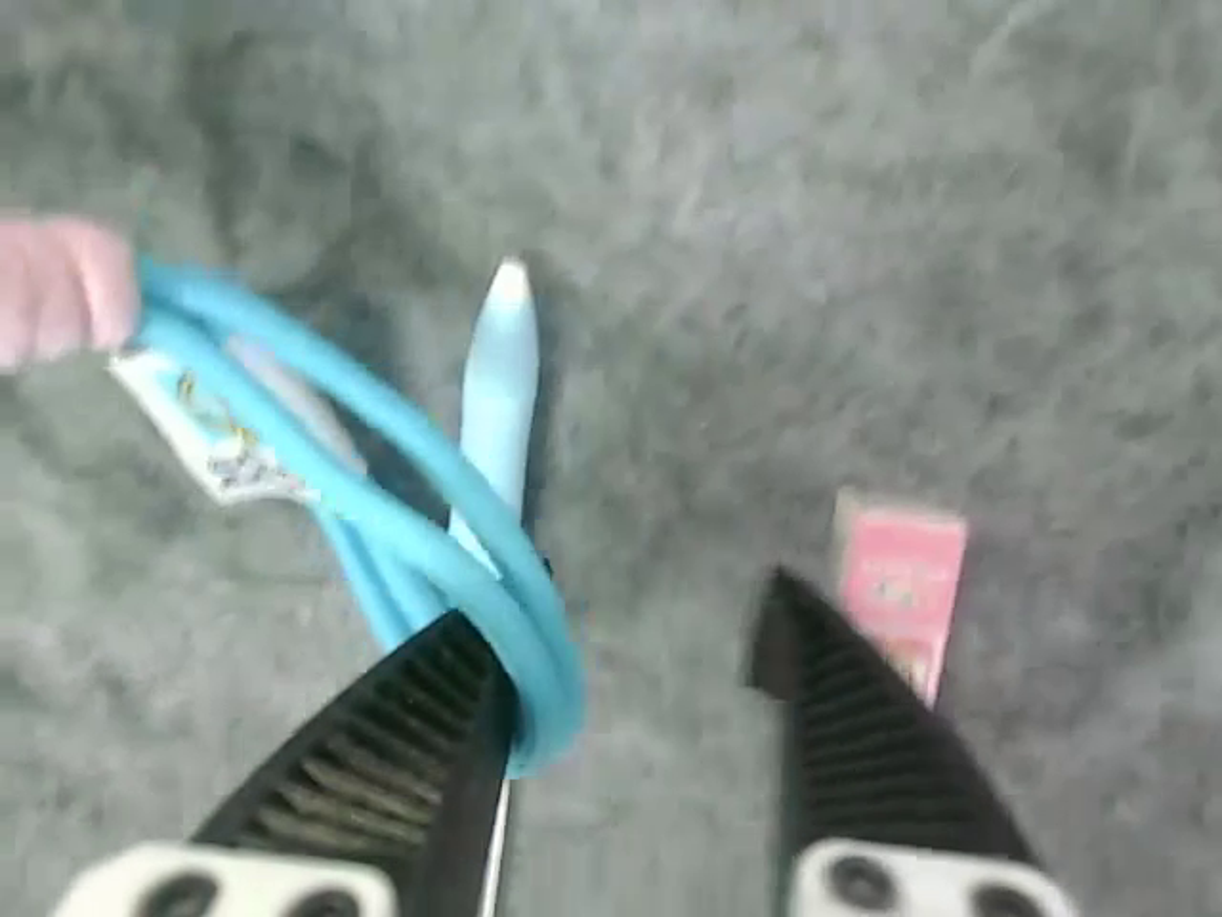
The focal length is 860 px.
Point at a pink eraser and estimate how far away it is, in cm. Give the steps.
Position in the image: (898, 585)
Edges: (835, 587), (954, 608)
Size in the image = sqrt((954 - 835)^2 + (608 - 587)^2) = 121 px
Physical size ≈ 1.7 cm
Depth = focal length * physical size / size in the image = 860 * 1.7 / 121 = 12.1 cm
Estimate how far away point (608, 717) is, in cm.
14.8
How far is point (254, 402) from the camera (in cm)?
10.5
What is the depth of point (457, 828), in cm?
8.8
